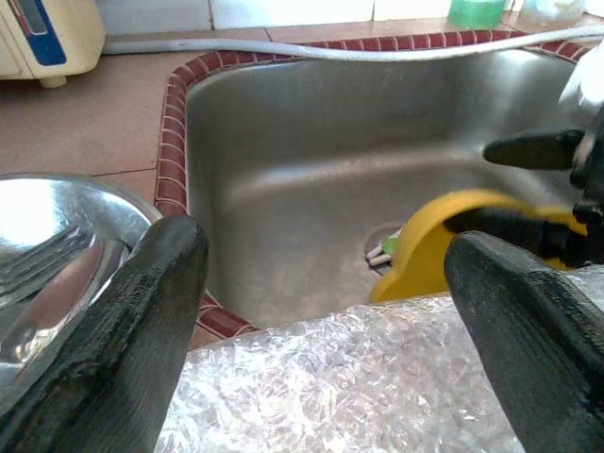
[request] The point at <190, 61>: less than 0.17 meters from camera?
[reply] No
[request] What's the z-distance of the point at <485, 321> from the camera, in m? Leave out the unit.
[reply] 0.083
